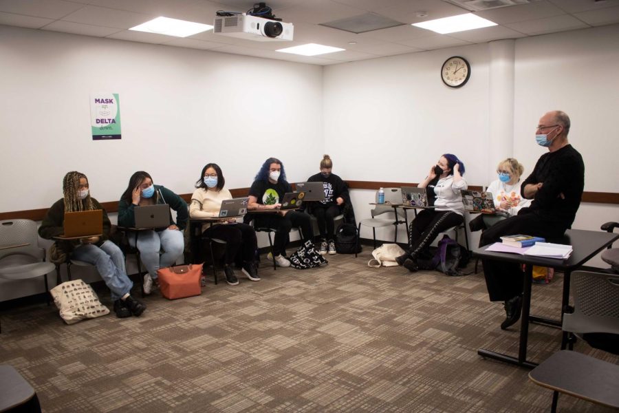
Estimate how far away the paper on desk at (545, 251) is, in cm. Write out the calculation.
Opposite edges: (527, 248), (571, 253)
Real size ≈ 27.6 cm
Apparent size = sqrt((571 - 527)^2 + (253 - 248)^2) = 44 px
Focal length ≈ 510 px
Distance = focal length * real size / apparent size = 510 * 27.6 / 44 = 319.9 cm
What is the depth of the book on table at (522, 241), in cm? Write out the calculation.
Opposite edges: (501, 241), (545, 241)
Real size ≈ 29.2 cm
Apparent size = 545 - 501 = 44 px
Distance = focal length * real size / apparent size = 510 * 29.2 / 44 = 338.5 cm
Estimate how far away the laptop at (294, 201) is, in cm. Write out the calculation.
Opposite edges: (280, 202), (303, 199)
Real size ≈ 29.1 cm
Apparent size = sqrt((303 - 280)^2 + (202 - 199)^2) = 23 px
Distance = focal length * real size / apparent size = 510 * 29.1 / 23 = 645.3 cm
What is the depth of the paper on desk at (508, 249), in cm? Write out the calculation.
Opposite edges: (488, 246), (527, 250)
Real size ≈ 26.1 cm
Apparent size = sqrt((527 - 488)^2 + (250 - 246)^2) = 39 px
Distance = focal length * real size / apparent size = 510 * 26.1 / 39 = 341.3 cm
